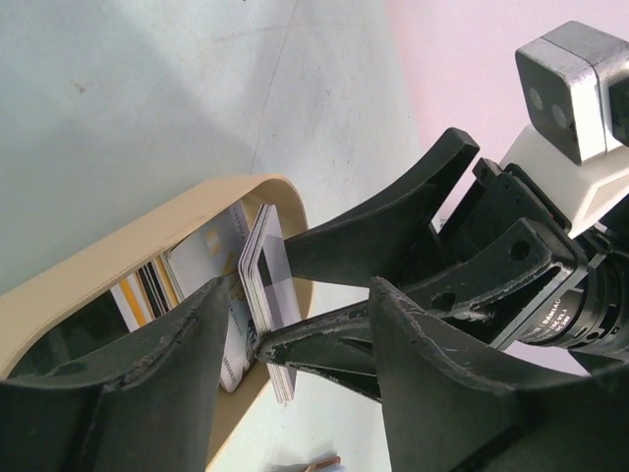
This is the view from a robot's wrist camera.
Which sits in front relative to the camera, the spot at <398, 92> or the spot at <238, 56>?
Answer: the spot at <238, 56>
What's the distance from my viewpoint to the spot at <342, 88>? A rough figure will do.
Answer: 16 inches
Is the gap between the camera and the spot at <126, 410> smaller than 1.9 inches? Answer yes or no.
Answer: no
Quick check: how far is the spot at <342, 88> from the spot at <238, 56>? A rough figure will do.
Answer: 7 inches
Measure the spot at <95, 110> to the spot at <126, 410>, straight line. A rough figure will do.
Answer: 6 inches
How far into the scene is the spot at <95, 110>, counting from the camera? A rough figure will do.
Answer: 7 inches
